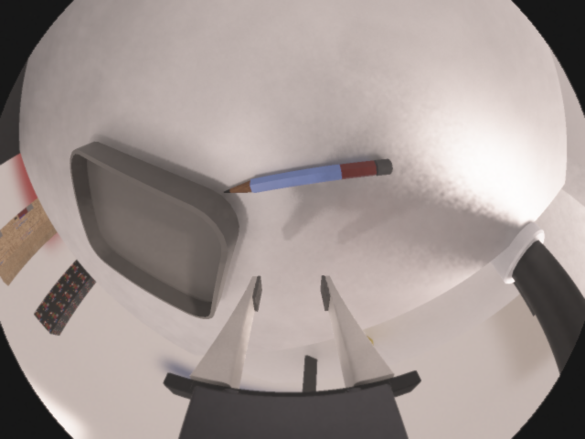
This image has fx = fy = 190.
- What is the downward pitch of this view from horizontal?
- about 58°
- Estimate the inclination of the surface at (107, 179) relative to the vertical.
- about 90°
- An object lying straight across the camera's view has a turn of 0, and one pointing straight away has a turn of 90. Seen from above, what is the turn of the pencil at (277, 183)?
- about 12°
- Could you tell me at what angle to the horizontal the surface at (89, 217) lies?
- about 90°
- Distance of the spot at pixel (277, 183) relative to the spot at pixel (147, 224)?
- about 5.3 inches
